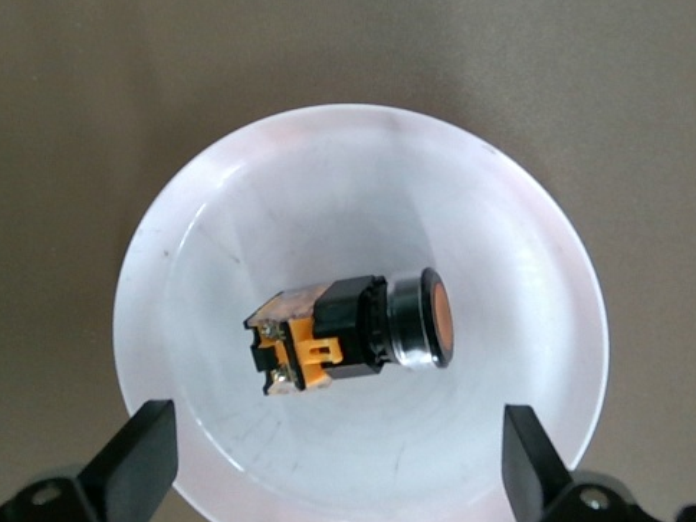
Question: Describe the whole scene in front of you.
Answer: A round white dish sits on a plain brownish-grey surface, with a black and orange push-button component lying in it. Your two dark gripper fingers show at the lower left and lower right, spread apart.

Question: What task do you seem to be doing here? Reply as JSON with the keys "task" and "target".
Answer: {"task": "picking up or placing an object in a bowl or plate", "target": "push-button switch"}

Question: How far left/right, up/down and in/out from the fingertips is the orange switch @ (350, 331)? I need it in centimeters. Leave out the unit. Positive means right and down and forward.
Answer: 0.1, -1.9, 2.1

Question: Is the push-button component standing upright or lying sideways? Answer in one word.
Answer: Sideways

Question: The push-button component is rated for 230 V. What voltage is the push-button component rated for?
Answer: The push-button component is rated for 230 V.

